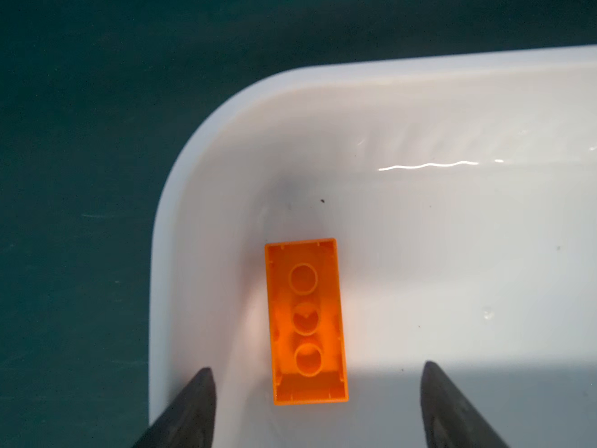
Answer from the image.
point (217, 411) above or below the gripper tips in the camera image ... below
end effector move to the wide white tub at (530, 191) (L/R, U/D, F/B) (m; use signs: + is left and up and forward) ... (-0.099, 0.029, 0.063)
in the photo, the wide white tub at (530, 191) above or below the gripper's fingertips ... above
